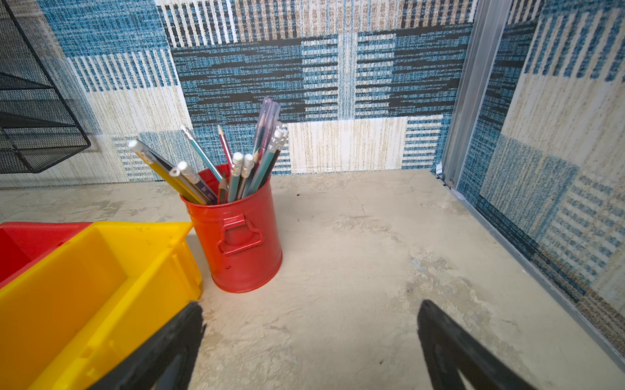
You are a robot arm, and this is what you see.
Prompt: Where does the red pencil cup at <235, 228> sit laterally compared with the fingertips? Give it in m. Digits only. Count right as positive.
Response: -0.069

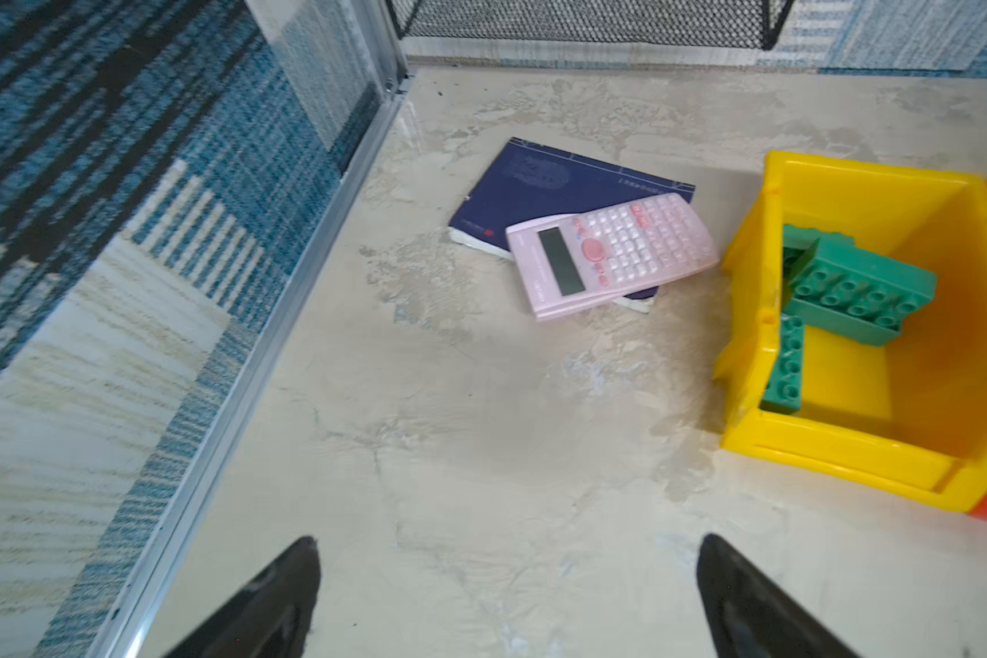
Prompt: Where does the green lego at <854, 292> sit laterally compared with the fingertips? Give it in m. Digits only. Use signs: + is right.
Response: 0.222

